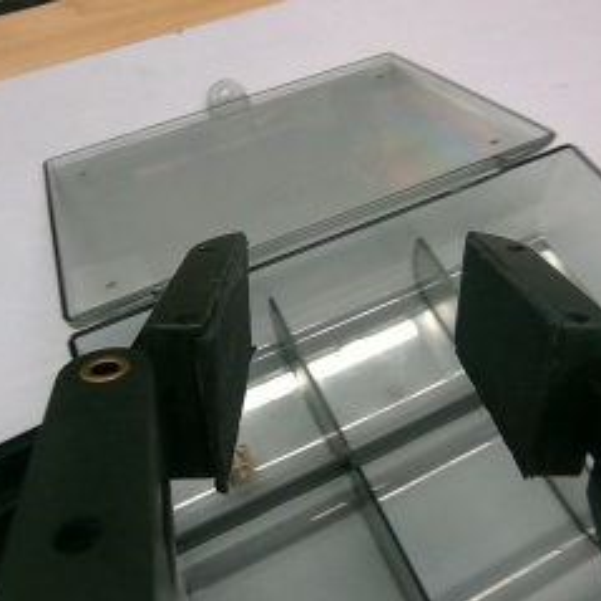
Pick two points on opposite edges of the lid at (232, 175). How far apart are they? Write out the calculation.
Real size: about 20.9 cm
Edge pixels: (57, 244), (460, 88)
Size in pixels = sqrt((460 - 57)^2 + (244 - 88)^2) = 432 px
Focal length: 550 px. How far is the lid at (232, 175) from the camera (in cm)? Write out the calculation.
Depth = focal length * real size / size in pixels = 550 * 20.9 / 432 = 26.6 cm
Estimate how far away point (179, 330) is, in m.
0.080
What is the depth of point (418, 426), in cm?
18.7
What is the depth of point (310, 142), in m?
0.261
